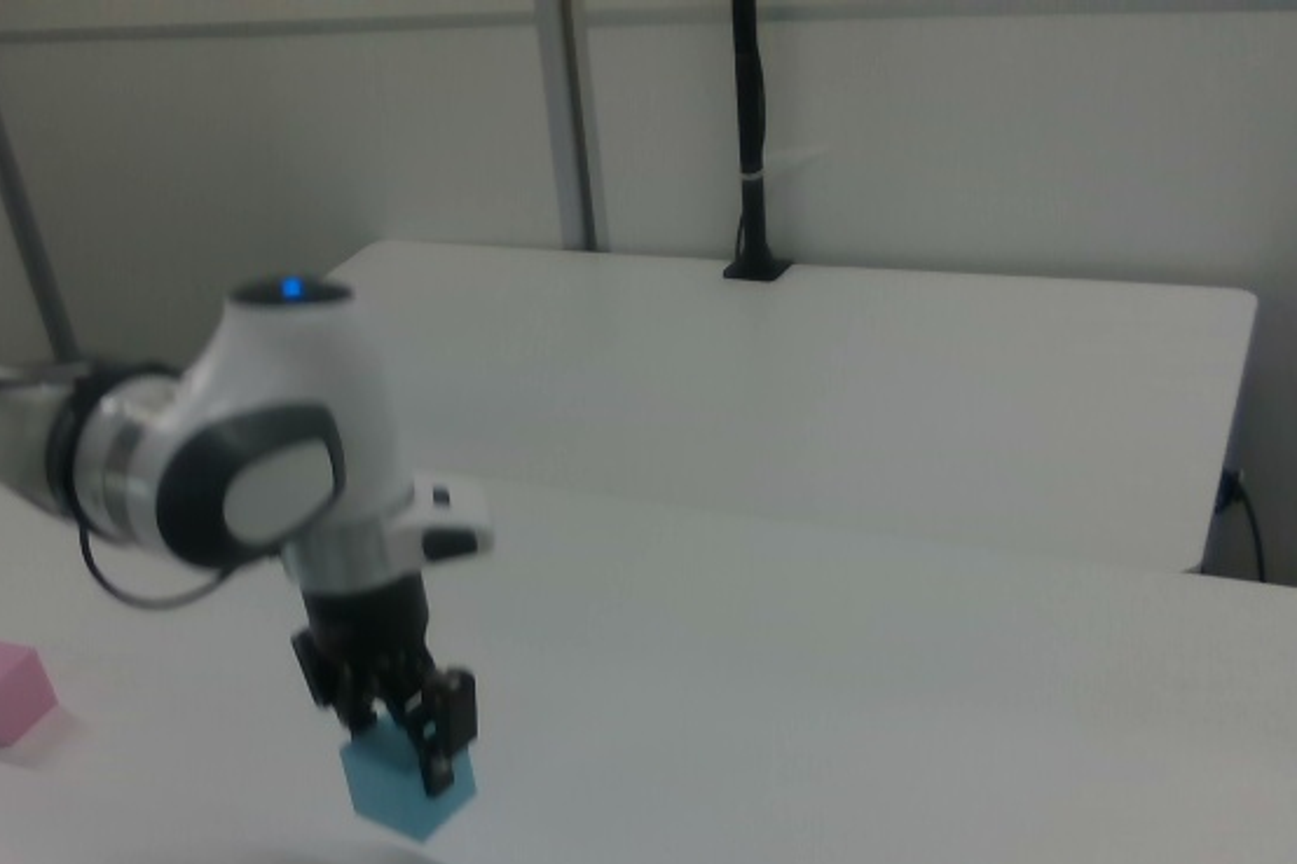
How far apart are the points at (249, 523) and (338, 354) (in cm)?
10.5
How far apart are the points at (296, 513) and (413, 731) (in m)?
0.210
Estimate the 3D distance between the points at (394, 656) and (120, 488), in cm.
21.9
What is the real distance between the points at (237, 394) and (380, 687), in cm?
23.6
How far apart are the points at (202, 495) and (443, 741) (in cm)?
25.6
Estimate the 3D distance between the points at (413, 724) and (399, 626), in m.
0.076
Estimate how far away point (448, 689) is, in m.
0.868
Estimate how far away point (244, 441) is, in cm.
71.5
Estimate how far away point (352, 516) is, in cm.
80.4
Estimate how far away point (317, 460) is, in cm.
74.7
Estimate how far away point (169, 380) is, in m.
0.761
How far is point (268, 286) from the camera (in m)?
0.760
